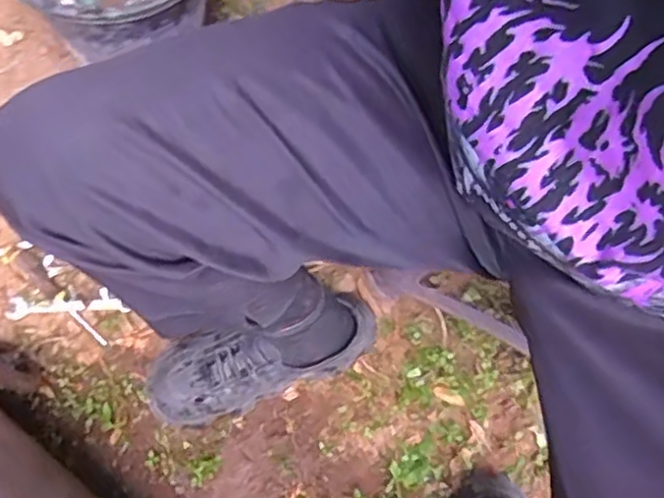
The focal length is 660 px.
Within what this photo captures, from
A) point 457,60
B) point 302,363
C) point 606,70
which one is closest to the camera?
point 606,70

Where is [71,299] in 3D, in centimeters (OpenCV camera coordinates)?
(-35.1, 6.7, 87.1)

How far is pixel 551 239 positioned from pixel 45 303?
28.27 inches

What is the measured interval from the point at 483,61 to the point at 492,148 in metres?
0.045

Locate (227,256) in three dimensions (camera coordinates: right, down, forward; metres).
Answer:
(-0.082, 0.006, 0.516)

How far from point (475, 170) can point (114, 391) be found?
2.091 feet

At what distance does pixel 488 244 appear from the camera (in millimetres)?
513

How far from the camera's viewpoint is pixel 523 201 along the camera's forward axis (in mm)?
356

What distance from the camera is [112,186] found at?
443mm

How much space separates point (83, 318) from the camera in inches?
34.29

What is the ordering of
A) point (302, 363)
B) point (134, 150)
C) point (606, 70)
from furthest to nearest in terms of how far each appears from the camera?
point (302, 363) > point (134, 150) > point (606, 70)

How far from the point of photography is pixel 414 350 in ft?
2.871

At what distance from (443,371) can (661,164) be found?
0.604 meters

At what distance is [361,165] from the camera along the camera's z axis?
1.557 ft

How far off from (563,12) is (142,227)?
0.295 meters

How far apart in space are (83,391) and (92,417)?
0.124 ft

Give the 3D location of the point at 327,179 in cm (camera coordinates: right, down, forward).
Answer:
(-0.4, -4.8, 47.3)

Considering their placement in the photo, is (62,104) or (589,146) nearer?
(589,146)

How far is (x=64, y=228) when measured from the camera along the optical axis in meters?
0.452

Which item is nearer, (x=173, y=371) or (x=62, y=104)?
(x=62, y=104)

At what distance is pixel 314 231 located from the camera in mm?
509

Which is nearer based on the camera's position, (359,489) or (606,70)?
(606,70)

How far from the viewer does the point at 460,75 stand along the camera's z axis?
13.68 inches
